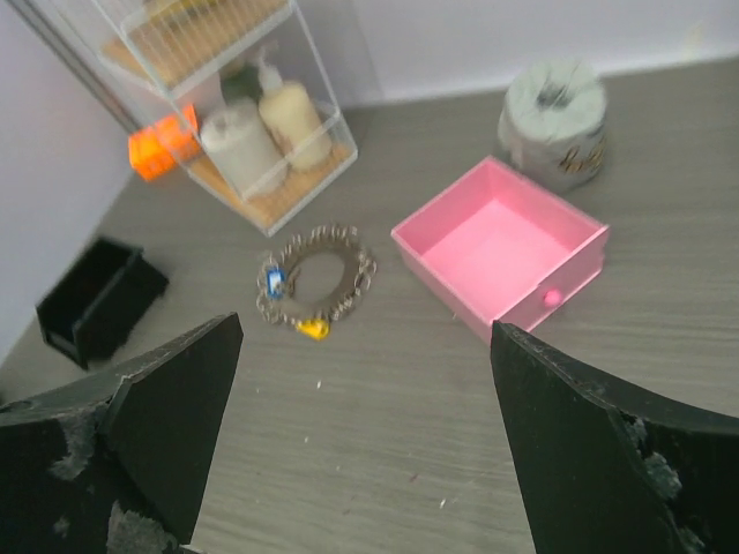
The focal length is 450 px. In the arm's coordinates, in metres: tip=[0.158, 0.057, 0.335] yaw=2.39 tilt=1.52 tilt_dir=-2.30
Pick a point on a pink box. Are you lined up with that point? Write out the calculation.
Pink box: at (499, 247)
Spot straight below the gripper: (495, 507)
Gap right in the image ≈ 0.048 m
Gap up in the image ≈ 0.276 m
Image right, in the arm's axes = (cos(yaw), sin(yaw)) = (cos(2.39), sin(2.39)) = (-0.731, 0.683)
Image up, in the arm's axes = (-sin(yaw), cos(yaw)) = (-0.683, -0.731)
Move = gap right * image right + gap up * image up = 0.048 * (-0.731, 0.683) + 0.276 * (-0.683, -0.731) = (-0.224, -0.169) m
Target = tip + move = (0.158, 0.057) + (-0.224, -0.169) = (-0.066, -0.112) m
Length of the move = sqrt((-0.224)^2 + (-0.169)^2) = 0.281 m
Lined up (within 0.02 m)? 0.281 >= 0.02, so no
